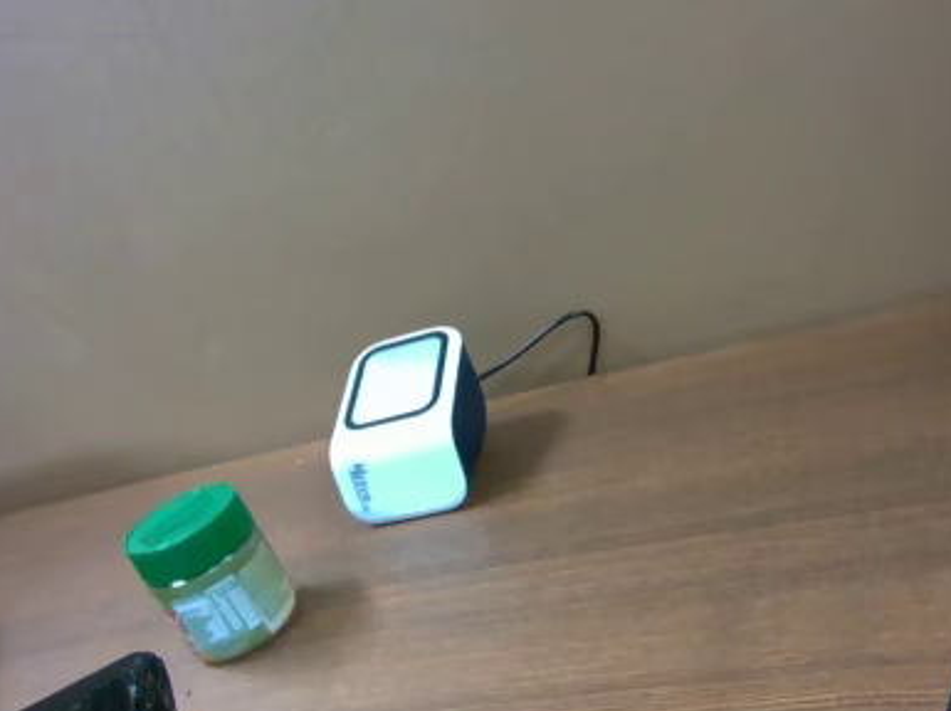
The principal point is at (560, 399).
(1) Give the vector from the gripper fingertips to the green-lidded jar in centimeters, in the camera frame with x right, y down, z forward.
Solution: (-19.1, 5.1, 33.3)
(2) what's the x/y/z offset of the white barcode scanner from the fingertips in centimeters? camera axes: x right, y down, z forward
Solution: (-9.7, -2.6, 42.9)
